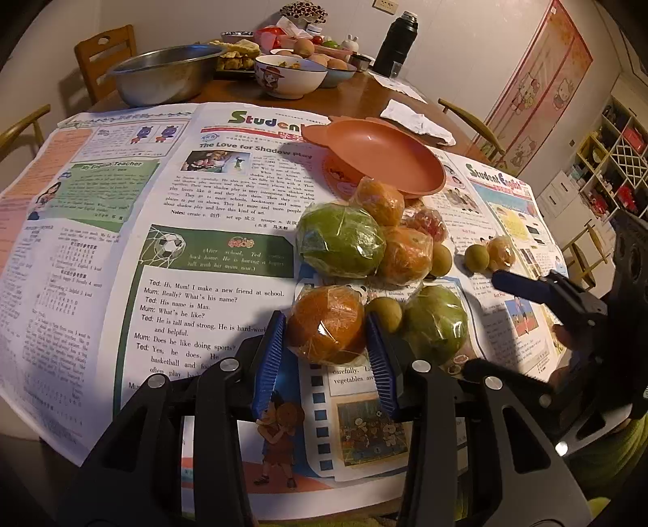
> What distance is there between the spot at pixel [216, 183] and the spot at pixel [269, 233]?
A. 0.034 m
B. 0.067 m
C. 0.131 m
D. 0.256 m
B
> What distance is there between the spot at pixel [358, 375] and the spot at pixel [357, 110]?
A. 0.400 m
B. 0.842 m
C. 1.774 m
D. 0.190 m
A
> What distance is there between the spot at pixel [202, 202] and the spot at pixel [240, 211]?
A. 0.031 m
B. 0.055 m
A
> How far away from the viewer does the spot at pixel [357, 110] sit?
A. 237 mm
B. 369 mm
B
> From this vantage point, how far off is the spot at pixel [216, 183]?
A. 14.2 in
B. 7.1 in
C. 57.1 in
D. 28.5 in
B
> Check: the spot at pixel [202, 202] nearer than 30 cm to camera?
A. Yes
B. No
A
